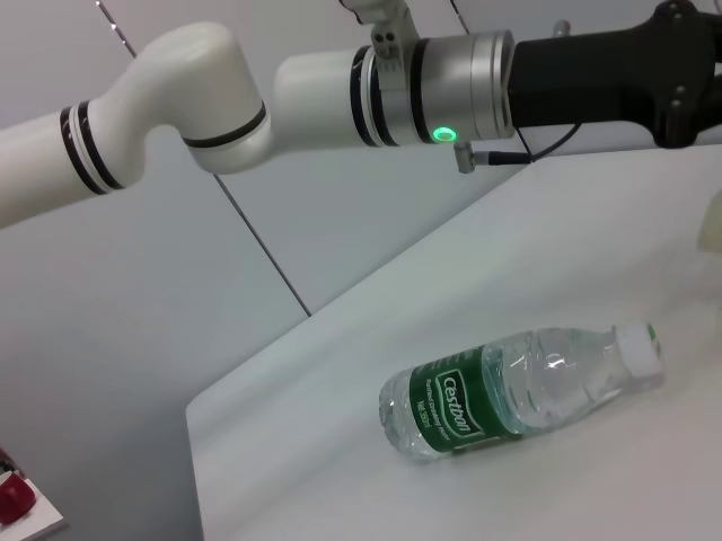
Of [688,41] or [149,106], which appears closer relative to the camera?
[688,41]

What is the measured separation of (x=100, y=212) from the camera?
818 mm

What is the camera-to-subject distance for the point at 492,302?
64.4cm

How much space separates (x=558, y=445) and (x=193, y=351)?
0.574m

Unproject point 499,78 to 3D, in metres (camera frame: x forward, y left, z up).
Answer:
(0.381, -0.072, 0.108)

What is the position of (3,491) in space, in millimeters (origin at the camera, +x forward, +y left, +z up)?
(1536, 813, -491)

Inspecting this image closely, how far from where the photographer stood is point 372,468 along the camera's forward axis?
50.1 centimetres

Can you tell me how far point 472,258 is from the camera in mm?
777

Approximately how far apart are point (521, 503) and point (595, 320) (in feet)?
0.599

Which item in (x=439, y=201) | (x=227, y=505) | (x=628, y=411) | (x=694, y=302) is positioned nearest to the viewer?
(x=628, y=411)

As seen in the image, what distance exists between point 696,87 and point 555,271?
0.963 ft

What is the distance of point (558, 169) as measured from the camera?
0.892 metres

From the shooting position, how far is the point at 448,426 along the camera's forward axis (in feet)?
1.387

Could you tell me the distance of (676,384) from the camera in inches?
15.84

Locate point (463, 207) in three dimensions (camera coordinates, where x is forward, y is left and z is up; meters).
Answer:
(0.992, -0.138, 0.094)

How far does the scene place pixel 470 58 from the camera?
387mm

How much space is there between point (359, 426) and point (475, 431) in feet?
0.566

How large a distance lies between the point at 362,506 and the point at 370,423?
105 mm

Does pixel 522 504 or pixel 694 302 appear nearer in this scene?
pixel 522 504

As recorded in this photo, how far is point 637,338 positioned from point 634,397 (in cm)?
4.5

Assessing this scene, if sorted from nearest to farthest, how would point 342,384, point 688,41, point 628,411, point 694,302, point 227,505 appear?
point 688,41 → point 628,411 → point 694,302 → point 227,505 → point 342,384

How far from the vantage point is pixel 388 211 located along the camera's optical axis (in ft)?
3.116
